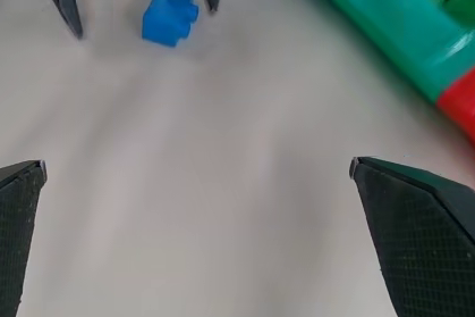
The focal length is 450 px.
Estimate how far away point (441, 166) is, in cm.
19.9
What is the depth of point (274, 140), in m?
0.206
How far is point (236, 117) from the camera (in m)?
0.213
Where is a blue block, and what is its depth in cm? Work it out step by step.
Pixel: (169, 16)
Edges: (148, 9), (191, 23)
Span in the image = √((191 − 148)² + (23 − 9)²) = 45 px
True span ≈ 2.3 cm
Depth = focal length × true span ÷ span in the image = 450 × 2.3 ÷ 45 = 23.0 cm
